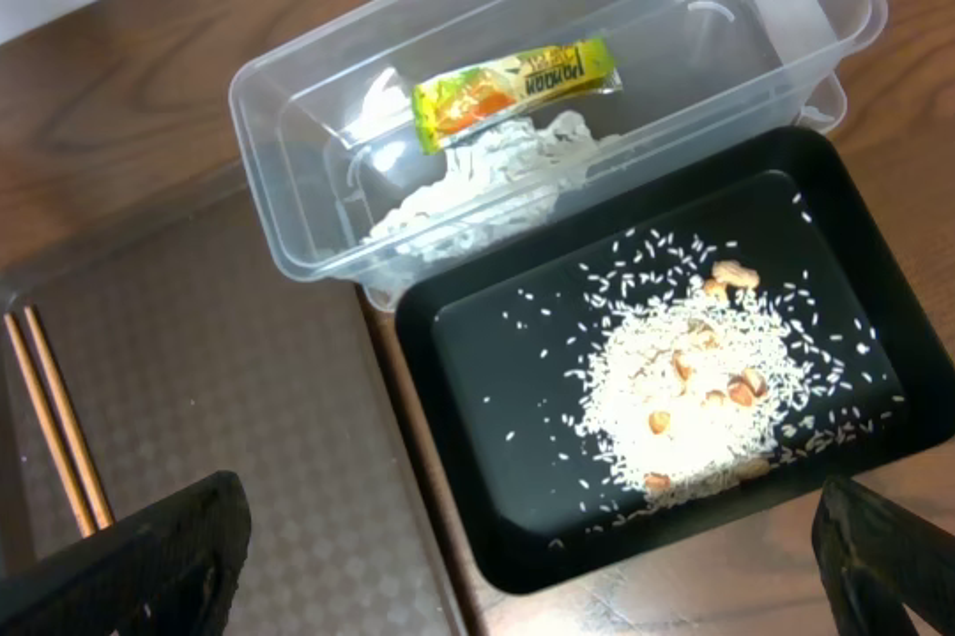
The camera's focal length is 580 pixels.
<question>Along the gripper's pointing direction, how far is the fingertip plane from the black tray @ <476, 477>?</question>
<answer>21.0 centimeters</answer>
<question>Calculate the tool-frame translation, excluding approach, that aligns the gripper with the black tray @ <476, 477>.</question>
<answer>left: 3.1 centimeters, down: 16.8 centimeters</answer>
